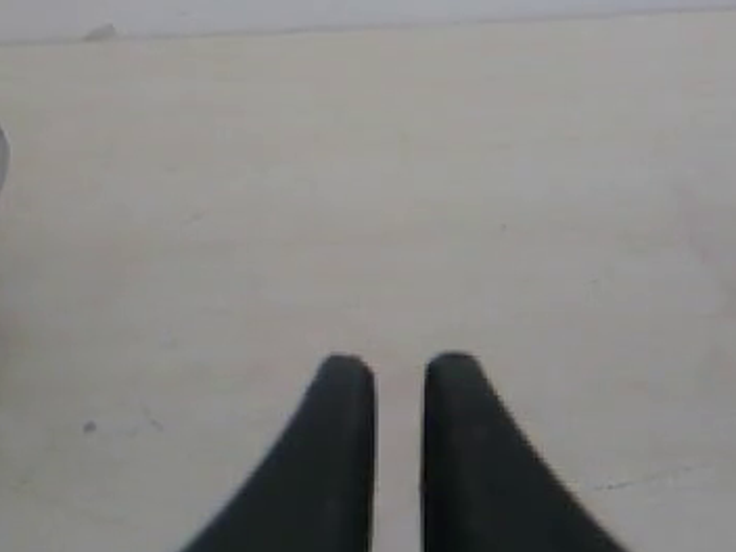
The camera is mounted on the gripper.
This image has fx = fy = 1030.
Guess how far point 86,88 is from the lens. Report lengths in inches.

25.1 in

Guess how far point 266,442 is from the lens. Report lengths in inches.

15.2 in

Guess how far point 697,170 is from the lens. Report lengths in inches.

20.2 in

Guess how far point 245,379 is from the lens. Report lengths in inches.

16.3 in

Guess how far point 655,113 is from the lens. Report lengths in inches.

22.2 in

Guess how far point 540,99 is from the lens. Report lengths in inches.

23.1 in

